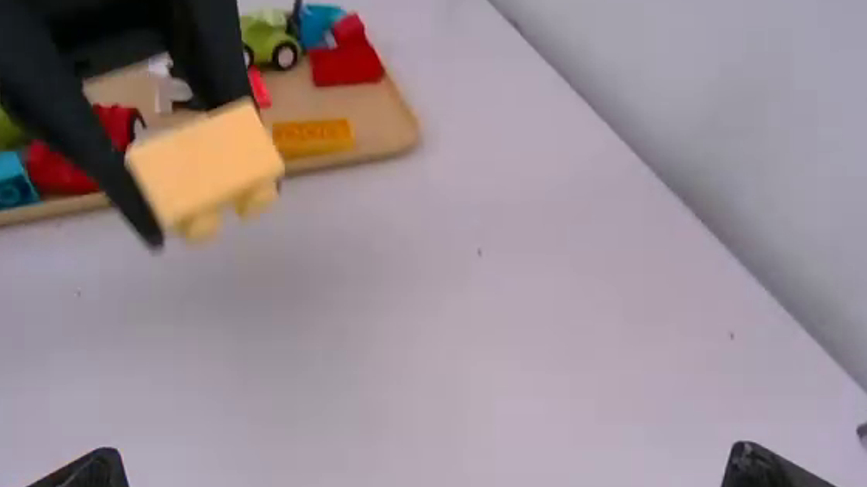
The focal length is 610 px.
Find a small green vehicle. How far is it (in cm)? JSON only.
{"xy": [270, 39], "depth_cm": 56.7}
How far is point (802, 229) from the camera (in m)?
0.42
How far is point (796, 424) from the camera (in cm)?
35.1
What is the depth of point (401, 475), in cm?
31.6
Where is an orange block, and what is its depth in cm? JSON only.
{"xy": [315, 136], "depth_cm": 47.6}
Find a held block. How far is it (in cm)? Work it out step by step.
Pixel: (206, 167)
Edge pixels: (149, 201), (273, 139)
Apparent span = sqrt((273 - 149)**2 + (201 - 139)**2) = 139 px
Real span ~ 3.4 cm
Distance from the camera = focal length * real span / apparent span = 610 * 3.4 / 139 = 14.9 cm
